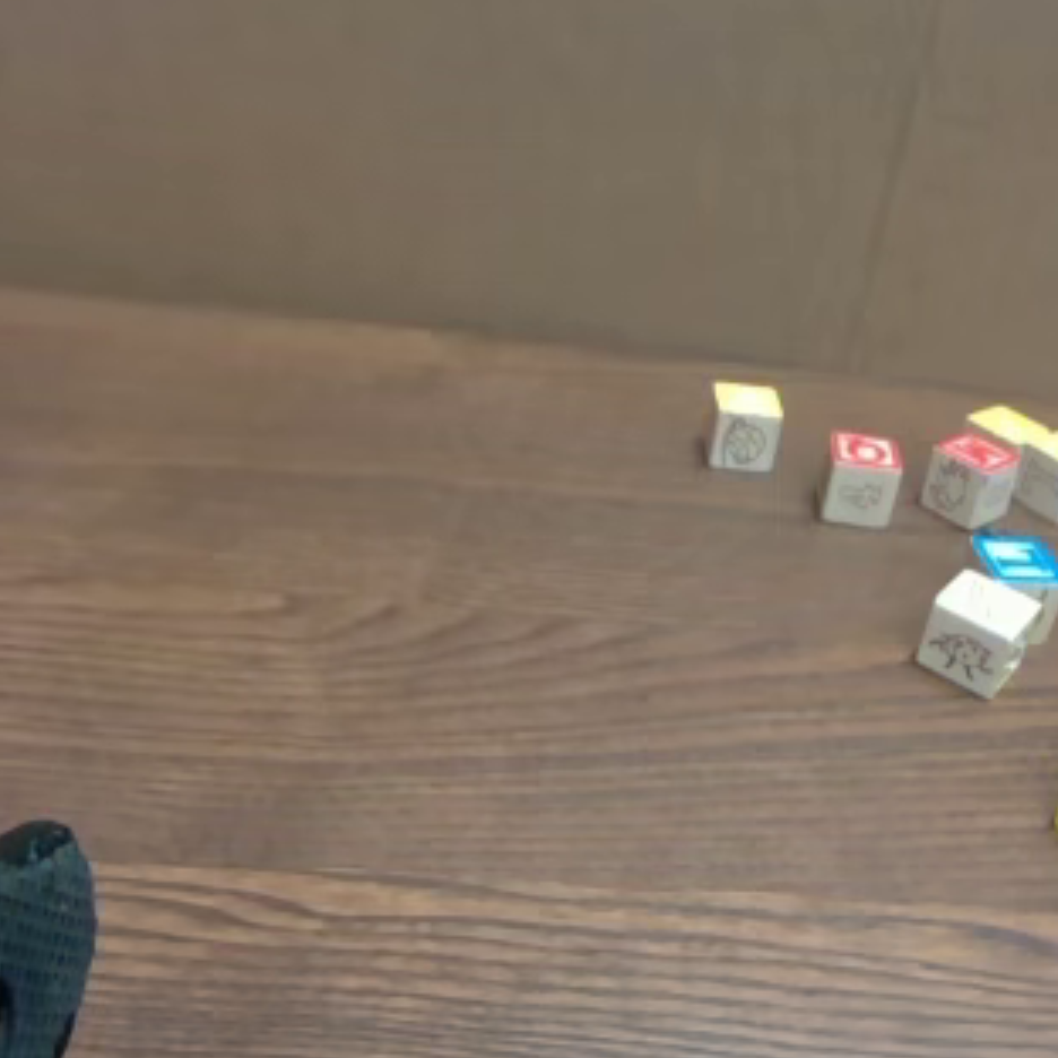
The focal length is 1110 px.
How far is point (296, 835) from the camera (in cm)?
30.0
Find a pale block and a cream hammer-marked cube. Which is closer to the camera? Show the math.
Pale block: pixel (968, 493), depth ≈ 49.1 cm
Cream hammer-marked cube: pixel (981, 615), depth ≈ 38.6 cm
Depths: 38.6 < 49.1
Closer to the camera: cream hammer-marked cube
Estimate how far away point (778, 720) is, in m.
0.37
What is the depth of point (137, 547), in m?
0.40
